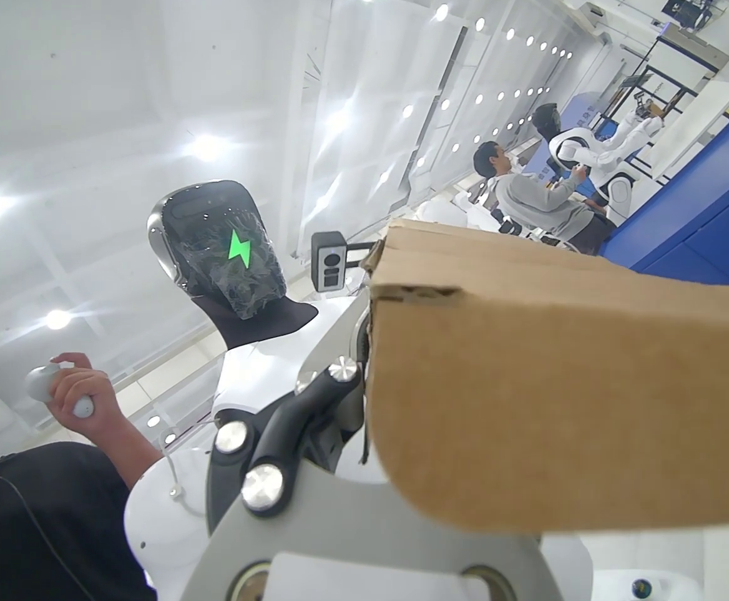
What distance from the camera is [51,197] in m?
2.678

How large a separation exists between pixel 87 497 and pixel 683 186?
1.729m

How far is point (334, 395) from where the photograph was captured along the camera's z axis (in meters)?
0.083

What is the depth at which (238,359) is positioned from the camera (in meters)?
0.463

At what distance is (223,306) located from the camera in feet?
1.553

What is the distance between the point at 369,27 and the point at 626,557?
5.155 meters

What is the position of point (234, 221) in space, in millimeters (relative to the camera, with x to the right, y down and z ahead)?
(-203, -126, 465)

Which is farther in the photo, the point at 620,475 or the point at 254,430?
the point at 254,430

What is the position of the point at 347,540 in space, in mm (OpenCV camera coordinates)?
(-3, 43, 53)

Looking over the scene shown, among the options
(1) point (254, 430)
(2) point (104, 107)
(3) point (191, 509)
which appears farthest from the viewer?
(2) point (104, 107)

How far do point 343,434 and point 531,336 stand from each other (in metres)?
0.059

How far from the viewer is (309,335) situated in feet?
1.471

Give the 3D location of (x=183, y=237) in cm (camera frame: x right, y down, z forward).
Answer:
(-25.9, -9.1, 42.0)

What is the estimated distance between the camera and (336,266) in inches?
12.88

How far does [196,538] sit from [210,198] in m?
0.430

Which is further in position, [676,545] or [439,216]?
[676,545]

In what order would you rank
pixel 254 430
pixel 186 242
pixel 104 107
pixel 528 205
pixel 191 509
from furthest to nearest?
pixel 104 107
pixel 528 205
pixel 186 242
pixel 191 509
pixel 254 430

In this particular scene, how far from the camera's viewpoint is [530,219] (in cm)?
163.1

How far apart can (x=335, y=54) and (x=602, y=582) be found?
479.5cm

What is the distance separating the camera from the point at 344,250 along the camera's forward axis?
317mm

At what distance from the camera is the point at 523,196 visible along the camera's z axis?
1.612 m

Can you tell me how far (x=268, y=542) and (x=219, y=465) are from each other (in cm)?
2.5

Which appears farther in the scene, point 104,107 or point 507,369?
point 104,107
